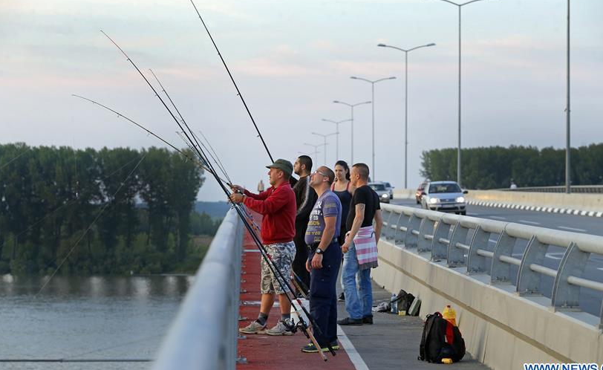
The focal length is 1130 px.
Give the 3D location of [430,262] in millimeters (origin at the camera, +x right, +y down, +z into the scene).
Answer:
(1639, 987, 14368)

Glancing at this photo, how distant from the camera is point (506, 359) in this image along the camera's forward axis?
9.61m

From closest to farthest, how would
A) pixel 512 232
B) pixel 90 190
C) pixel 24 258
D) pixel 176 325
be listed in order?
pixel 176 325 → pixel 512 232 → pixel 90 190 → pixel 24 258

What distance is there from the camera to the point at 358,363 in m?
10.8

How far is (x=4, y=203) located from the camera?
70218mm

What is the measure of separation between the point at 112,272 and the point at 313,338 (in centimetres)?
6637

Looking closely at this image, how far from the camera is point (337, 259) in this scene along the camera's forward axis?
1085cm

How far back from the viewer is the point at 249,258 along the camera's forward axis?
27243 mm

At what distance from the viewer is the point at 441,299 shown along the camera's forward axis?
13.4 metres

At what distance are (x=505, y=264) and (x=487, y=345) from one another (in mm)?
825

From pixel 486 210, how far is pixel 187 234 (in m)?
25.1

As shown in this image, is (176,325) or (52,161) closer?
(176,325)

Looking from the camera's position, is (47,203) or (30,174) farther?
(30,174)

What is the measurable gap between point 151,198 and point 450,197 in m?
21.2

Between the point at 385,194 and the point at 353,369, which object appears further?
the point at 385,194

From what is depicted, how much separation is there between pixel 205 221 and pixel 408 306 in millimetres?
33010

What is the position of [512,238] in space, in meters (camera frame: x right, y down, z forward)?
(2.01, 0.51, 10.75)

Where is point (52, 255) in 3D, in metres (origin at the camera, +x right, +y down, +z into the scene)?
(-7.78, 2.19, 35.32)

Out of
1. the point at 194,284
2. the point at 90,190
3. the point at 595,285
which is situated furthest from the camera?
the point at 90,190

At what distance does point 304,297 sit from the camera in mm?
12743

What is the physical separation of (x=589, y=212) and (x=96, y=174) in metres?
28.5

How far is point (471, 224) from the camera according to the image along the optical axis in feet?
41.6

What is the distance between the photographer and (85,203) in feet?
131
